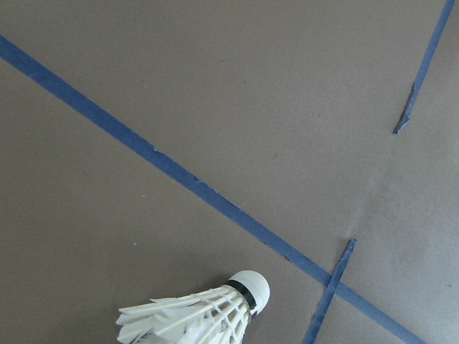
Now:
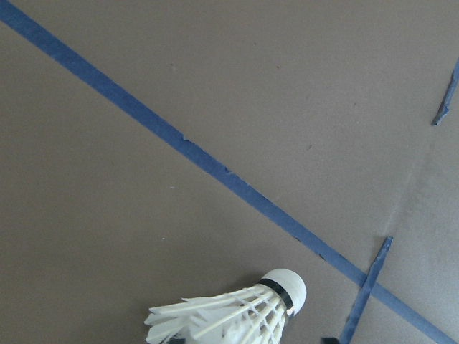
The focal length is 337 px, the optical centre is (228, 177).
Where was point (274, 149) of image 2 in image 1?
[241, 158]
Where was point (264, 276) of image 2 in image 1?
[230, 277]
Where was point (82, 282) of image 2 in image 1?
[57, 285]
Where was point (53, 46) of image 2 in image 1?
[30, 66]
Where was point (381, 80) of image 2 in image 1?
[344, 93]
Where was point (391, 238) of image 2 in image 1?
[354, 240]
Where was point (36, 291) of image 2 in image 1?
[14, 294]
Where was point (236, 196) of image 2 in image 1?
[204, 203]
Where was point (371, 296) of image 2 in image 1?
[336, 295]
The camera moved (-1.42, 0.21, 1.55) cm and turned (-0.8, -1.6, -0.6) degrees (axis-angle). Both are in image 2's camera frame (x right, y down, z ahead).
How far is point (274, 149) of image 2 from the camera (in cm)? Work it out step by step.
In image 1: (241, 158)
Lens distortion: small
Without the rotation = (241, 158) rotated by (0.8, 1.6, 0.6) degrees = (251, 153)
Disparity in x = 251 - 274 = -23 px
Pixels from centre = 251 - 228 = 23 px
Depth = (focal length × move right - pixels from centre × move ahead) / disparity = (337 × (-1.42) - 23 × 1.55) / (-23) = (-478.54 - 35.65) / (-23) = -514.19 / (-23) = 22.4 cm
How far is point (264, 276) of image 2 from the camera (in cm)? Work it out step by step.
In image 1: (230, 277)
Lens distortion: small
Without the rotation = (230, 277) rotated by (0.8, 1.6, 0.6) degrees = (238, 272)
Disparity in x = 238 - 264 = -26 px
Pixels from centre = 238 - 228 = 10 px
Depth = (focal length × move right - pixels from centre × move ahead) / disparity = (337 × (-1.42) - 10 × 1.55) / (-26) = (-478.54 - 15.5) / (-26) = -494.04 / (-26) = 19.0 cm
